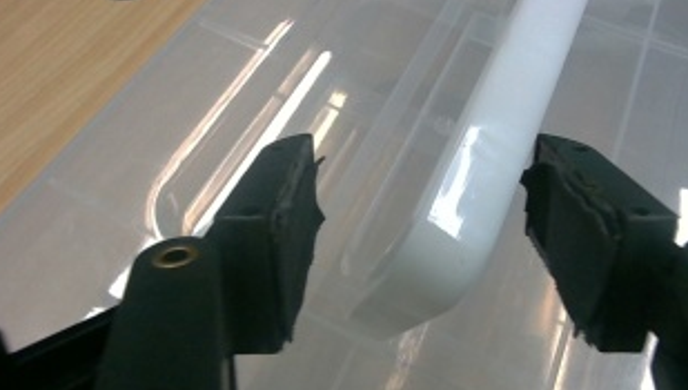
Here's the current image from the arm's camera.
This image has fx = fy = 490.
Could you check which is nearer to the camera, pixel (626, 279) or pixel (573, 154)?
pixel (626, 279)
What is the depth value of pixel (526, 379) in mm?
roughly 266 mm
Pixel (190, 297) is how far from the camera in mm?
roughly 68 mm
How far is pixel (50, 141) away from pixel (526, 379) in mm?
roughly 346 mm
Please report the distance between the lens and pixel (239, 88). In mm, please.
roughly 367 mm
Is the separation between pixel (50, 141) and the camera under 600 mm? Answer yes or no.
yes
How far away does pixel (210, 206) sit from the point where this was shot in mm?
roughly 323 mm
